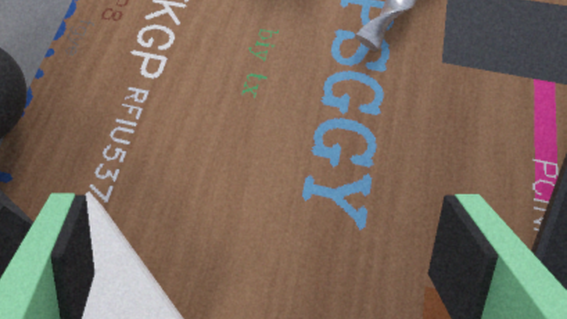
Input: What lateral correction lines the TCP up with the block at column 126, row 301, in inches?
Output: Roughly 1.5 inches to the left.
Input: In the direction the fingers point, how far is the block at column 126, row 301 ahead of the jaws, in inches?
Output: Still 1.3 inches.
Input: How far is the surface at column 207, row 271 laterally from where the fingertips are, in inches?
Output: About 0.5 inches to the left, I think.
